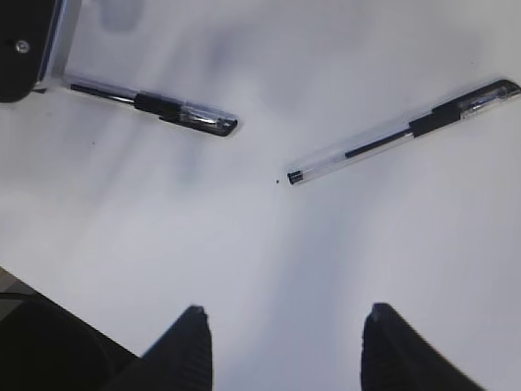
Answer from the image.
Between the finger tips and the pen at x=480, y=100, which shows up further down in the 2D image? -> the finger tips
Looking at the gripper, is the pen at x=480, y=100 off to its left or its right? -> right
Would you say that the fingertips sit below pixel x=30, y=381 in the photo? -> no
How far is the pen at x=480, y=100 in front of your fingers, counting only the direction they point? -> 197 mm
